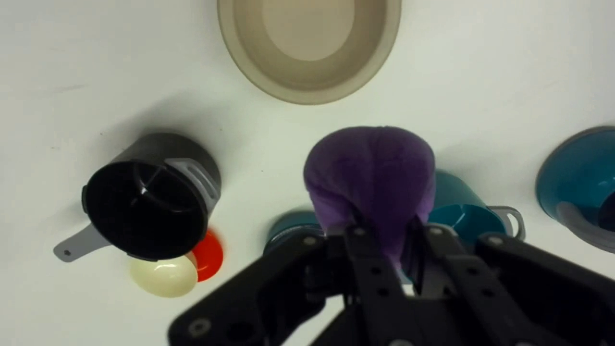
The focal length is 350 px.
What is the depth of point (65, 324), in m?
0.521
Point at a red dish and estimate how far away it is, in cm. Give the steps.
Position in the image: (210, 254)
Opposite edges: (195, 257), (223, 251)
Span in the image = sqrt((223 - 195)^2 + (257 - 251)^2) = 29 px
True span ≈ 3.5 cm
Distance = focal length * true span / span in the image = 350 * 3.5 / 29 = 42.2 cm
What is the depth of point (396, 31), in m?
0.311
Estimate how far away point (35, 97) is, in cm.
36.6
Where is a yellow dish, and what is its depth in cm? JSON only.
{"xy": [165, 278], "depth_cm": 43.6}
